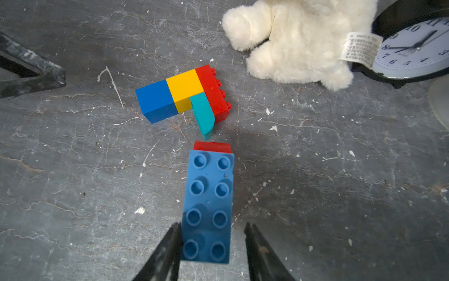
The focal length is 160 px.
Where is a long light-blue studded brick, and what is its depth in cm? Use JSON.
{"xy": [208, 207], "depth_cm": 9.0}
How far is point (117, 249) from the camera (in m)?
0.176
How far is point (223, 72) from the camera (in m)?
0.232
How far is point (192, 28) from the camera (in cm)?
24.7
